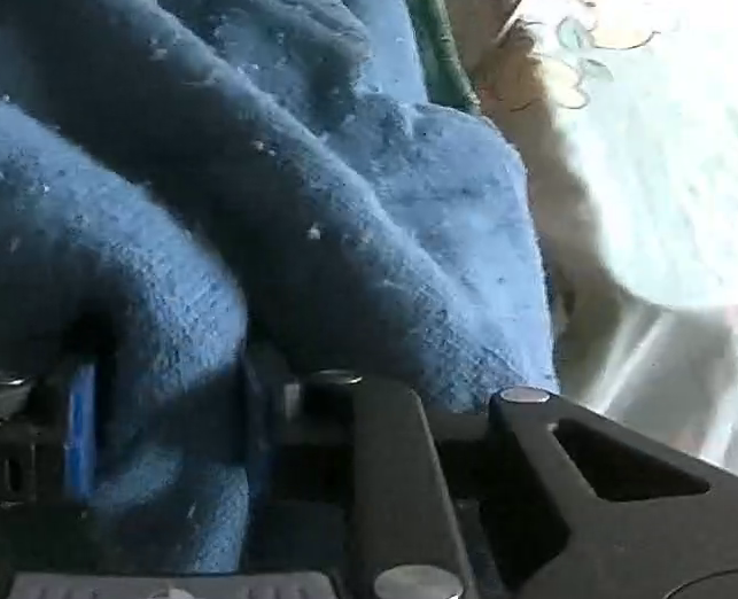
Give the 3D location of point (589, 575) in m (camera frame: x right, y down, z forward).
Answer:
(0.019, 0.023, 0.066)

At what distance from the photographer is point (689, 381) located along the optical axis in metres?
0.451

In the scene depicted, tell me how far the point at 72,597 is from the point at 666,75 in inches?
20.75

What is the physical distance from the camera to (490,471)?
0.089 meters

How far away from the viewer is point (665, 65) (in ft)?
1.696

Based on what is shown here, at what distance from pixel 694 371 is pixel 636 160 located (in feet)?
0.399

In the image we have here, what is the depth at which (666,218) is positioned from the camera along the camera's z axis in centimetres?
44.1

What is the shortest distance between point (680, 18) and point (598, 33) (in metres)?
0.076

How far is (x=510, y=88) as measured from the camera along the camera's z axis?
1.633 feet

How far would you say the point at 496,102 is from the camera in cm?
49.6

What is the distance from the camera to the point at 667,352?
0.430 metres

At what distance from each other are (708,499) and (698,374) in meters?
0.404

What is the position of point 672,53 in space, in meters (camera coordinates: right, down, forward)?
(0.208, -0.152, 0.526)

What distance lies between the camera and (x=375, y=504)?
0.240 ft
